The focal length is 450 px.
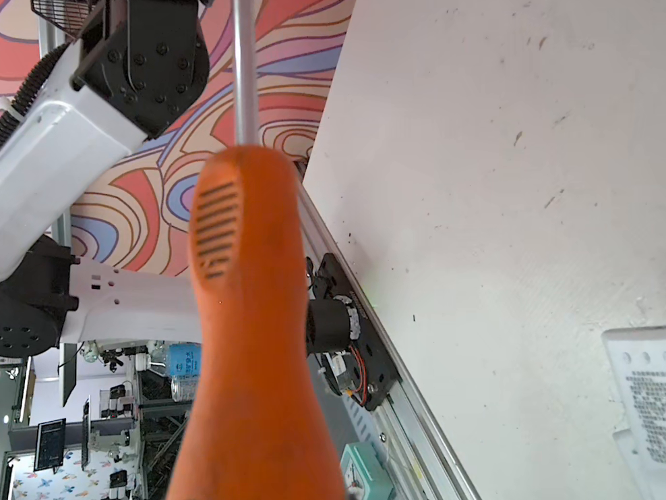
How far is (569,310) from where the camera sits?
34.2cm

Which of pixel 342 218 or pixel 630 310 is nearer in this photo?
pixel 630 310

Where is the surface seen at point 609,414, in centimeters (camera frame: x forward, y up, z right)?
(31.9, -9.8, 17.1)

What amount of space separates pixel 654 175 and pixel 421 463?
308mm

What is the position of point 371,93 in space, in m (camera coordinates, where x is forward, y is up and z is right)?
(0.565, 0.176, 0.041)

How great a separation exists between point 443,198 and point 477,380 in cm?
15.7

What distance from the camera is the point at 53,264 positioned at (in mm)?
354

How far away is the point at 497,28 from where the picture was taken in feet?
1.320

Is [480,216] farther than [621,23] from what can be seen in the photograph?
Yes

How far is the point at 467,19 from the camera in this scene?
432 mm

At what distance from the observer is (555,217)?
35.4 centimetres

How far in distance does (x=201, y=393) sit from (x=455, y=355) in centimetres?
39.2

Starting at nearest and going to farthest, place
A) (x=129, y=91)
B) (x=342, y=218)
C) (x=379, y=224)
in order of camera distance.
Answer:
(x=129, y=91)
(x=379, y=224)
(x=342, y=218)

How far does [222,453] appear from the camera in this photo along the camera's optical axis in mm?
62

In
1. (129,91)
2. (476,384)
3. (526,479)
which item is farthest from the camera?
(476,384)

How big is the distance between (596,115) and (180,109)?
0.268 m

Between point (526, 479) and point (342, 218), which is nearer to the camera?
point (526, 479)

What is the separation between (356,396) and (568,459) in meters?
0.252

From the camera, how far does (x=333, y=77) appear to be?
2.340 ft

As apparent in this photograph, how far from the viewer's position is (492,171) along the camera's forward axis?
0.403 m

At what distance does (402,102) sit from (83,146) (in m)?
0.351

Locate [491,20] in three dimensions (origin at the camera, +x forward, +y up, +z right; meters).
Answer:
(0.408, 0.178, 0.126)

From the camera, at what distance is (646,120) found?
0.305 metres
